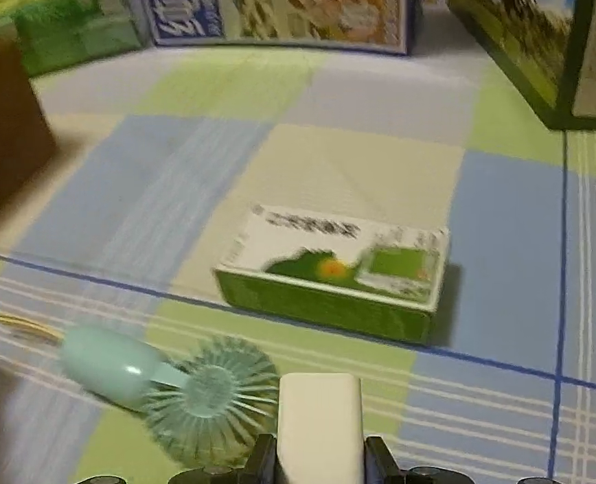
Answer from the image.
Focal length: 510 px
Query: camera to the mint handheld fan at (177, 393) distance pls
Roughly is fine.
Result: 210 millimetres
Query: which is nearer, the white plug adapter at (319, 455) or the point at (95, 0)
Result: the white plug adapter at (319, 455)
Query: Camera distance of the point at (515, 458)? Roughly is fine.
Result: 202 millimetres
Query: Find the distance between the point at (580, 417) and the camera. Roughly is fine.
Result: 211 millimetres
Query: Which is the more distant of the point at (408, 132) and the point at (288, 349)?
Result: the point at (408, 132)
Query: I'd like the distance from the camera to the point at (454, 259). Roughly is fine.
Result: 286 millimetres
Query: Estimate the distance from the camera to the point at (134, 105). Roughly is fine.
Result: 451 millimetres
